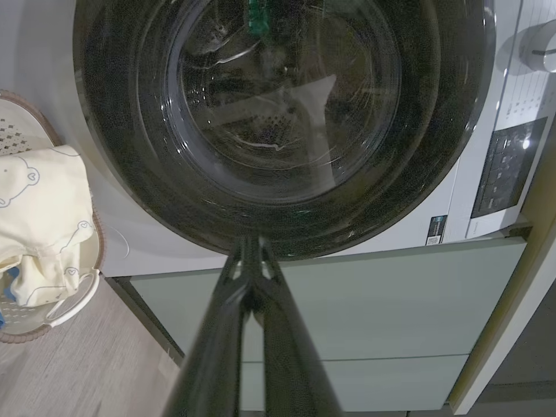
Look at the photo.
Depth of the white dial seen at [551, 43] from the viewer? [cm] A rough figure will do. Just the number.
30
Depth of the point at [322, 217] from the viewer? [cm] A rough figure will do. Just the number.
45
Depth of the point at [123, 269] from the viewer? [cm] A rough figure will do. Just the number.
63
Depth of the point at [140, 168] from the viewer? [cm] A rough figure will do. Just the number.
41
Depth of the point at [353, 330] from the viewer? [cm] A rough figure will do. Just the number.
74
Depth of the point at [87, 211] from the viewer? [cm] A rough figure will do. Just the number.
40
